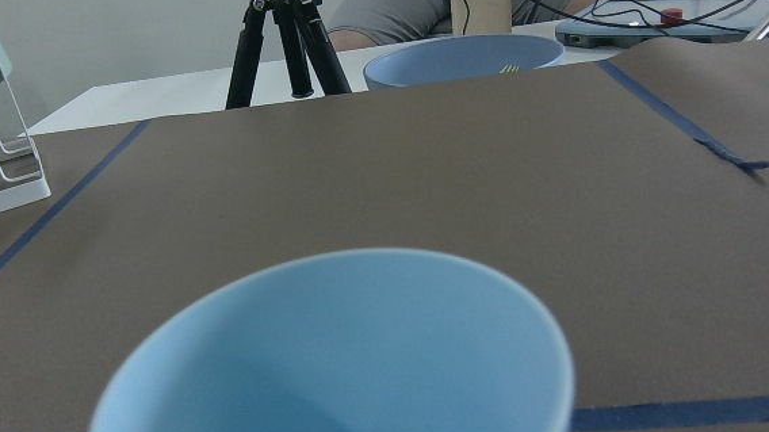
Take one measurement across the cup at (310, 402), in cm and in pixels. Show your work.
Real span ≈ 8.6 cm
Edge pixels: (99, 402), (573, 402)
Apparent span = 573 − 99 = 474 px
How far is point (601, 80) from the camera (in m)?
0.478
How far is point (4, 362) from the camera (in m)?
0.270
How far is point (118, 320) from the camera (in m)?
0.286
